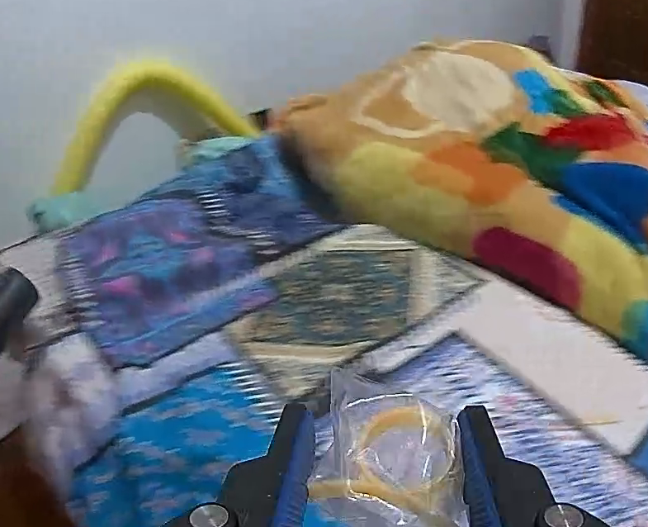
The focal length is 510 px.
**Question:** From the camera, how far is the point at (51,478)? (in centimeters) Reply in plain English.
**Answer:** The point at (51,478) lies at roughly 44.6 cm from the camera.

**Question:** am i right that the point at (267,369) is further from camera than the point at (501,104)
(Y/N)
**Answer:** N.

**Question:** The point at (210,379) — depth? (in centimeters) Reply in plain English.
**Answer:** In this image, the depth of the point at (210,379) is roughly 43.2 cm.

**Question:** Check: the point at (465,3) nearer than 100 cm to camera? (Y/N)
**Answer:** N.

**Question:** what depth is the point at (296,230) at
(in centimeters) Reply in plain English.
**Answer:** The camera is separated from the point at (296,230) by 59.9 cm.

